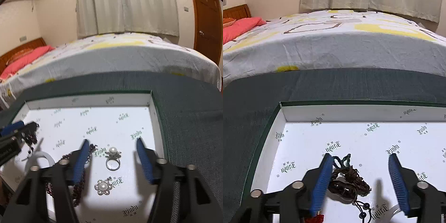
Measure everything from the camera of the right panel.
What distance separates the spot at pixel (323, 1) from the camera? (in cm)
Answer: 133.1
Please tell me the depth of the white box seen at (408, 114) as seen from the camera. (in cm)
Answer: 18.1
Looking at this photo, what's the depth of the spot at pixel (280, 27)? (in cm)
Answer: 65.6
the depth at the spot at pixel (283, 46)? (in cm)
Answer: 38.4
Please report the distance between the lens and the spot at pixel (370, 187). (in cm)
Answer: 12.8
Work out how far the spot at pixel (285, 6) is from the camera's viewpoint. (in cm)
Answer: 141.5
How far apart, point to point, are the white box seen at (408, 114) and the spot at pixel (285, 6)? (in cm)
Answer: 196.7
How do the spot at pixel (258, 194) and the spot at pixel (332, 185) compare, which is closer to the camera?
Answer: spot at pixel (258, 194)
